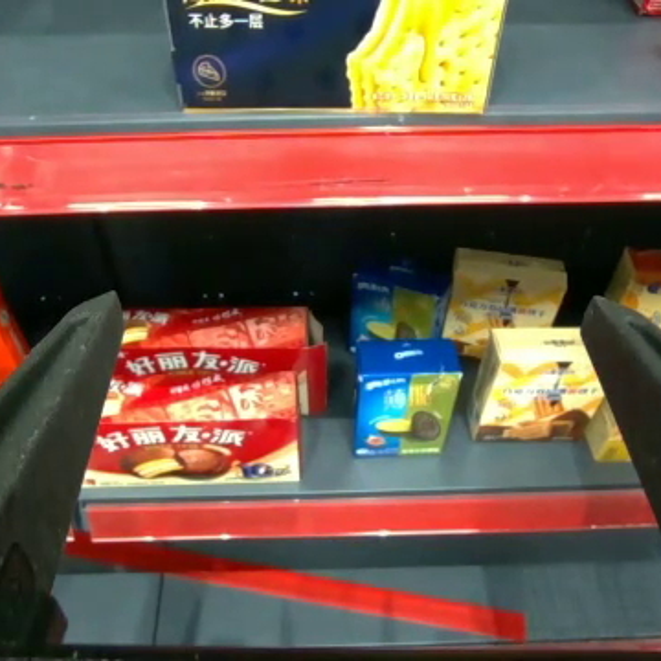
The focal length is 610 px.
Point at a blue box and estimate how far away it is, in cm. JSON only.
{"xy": [410, 368], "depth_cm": 56.9}
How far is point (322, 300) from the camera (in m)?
0.79
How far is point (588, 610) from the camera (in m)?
0.91
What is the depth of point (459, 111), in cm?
32.4
